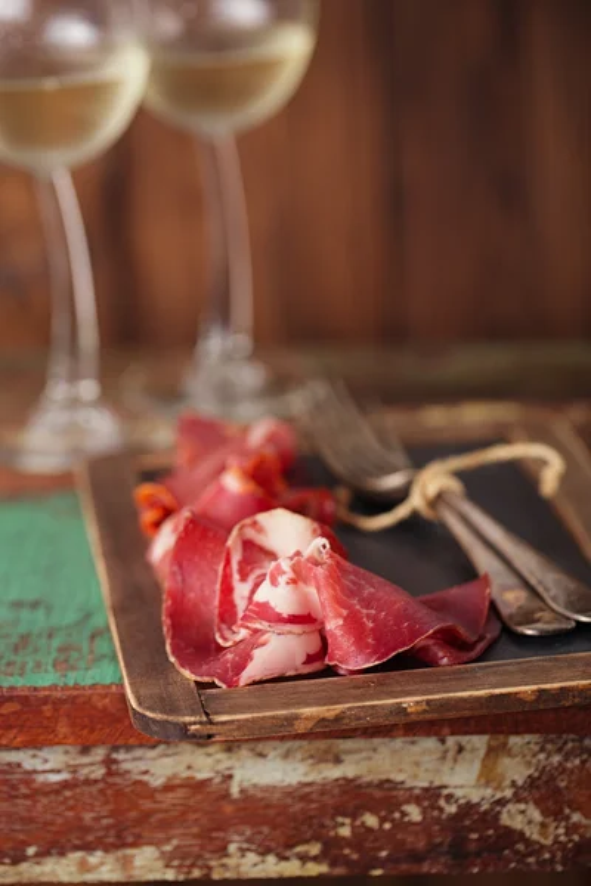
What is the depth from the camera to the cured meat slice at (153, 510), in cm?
126.2
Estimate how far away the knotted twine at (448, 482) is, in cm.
127.4
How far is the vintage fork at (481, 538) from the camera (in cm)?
129.0
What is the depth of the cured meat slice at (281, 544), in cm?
116.9
